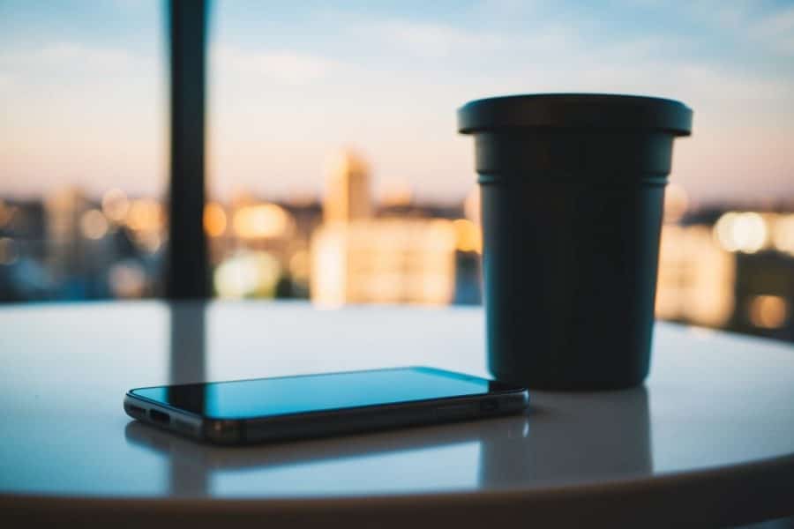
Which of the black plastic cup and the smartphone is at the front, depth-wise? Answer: The smartphone, by the look of it.
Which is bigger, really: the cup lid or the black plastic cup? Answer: That's the black plastic cup.
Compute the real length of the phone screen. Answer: Looks like 13.0cm.
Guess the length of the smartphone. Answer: About 13.5cm.
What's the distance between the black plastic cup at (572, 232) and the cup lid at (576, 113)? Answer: I'd say 4.6cm.
